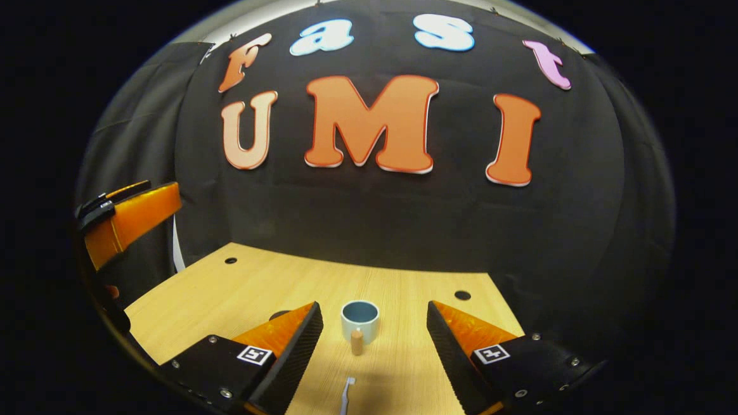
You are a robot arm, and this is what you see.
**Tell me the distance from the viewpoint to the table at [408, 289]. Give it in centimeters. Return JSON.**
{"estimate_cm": 51.5}

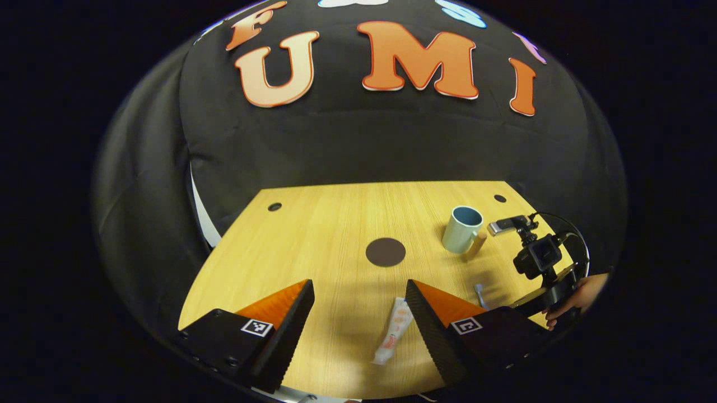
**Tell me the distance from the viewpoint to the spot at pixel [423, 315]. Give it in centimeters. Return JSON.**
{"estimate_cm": 9.2}

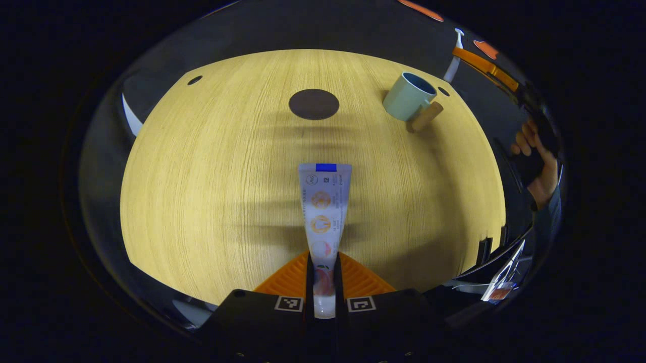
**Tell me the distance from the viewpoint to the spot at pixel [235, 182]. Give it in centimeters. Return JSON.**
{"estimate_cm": 23.1}

